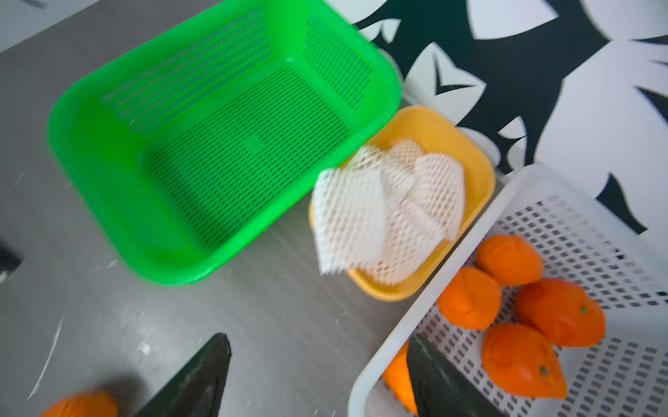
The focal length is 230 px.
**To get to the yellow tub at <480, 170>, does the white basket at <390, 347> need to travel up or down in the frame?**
Up

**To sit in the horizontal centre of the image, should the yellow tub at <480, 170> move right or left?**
Left

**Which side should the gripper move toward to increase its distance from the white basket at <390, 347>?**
Left

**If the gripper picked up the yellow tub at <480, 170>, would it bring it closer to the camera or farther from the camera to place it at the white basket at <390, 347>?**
Closer

